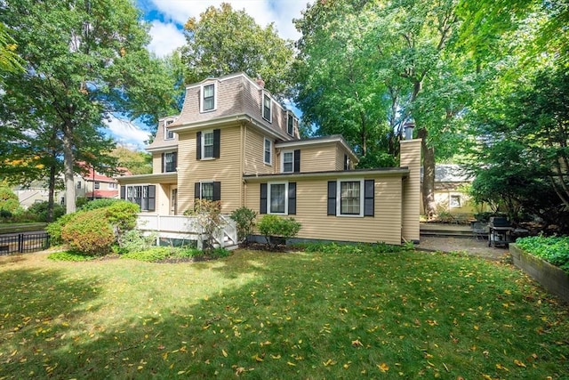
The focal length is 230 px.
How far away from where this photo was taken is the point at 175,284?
19.3ft

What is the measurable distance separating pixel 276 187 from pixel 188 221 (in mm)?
4262

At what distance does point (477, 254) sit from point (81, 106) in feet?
69.8

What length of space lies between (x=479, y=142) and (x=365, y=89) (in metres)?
8.40

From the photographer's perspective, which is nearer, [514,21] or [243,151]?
[514,21]

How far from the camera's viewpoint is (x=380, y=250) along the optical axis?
29.7 feet

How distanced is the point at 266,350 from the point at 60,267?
821 centimetres

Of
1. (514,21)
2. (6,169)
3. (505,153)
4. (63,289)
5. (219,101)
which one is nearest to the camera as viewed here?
(63,289)

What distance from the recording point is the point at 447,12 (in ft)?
46.6

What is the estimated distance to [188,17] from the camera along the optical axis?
2278 centimetres

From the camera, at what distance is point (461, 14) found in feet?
19.5

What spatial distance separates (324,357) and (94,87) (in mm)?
19951

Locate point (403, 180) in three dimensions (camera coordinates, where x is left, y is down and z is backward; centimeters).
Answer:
(-536, -44, -1060)

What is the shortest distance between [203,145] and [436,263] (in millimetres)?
11663

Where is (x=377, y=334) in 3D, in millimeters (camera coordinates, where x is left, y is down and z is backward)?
(-1418, 2198, -3584)

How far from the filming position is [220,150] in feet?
40.3

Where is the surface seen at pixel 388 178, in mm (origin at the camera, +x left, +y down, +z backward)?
(-4272, -473, -9602)

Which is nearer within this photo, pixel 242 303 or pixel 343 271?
pixel 242 303

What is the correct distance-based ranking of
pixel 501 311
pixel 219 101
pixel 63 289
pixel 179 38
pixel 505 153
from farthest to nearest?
pixel 179 38 → pixel 219 101 → pixel 505 153 → pixel 63 289 → pixel 501 311

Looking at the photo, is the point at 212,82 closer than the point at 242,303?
No

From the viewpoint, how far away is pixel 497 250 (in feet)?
30.6

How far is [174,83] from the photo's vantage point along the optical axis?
71.9 ft

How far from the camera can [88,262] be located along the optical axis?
26.8 feet
